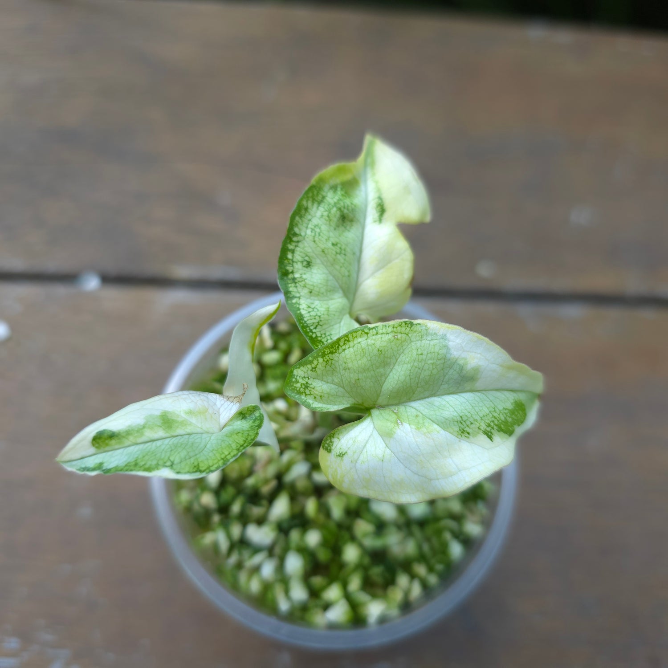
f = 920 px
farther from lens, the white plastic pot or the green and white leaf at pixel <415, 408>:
the white plastic pot
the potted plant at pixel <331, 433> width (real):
10.6 cm
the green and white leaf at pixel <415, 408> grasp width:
3.5 cm
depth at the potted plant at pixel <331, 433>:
18.4 cm
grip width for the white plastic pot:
9.6 cm
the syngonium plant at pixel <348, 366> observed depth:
17.8 cm
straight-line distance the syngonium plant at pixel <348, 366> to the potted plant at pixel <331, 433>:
1.5 cm
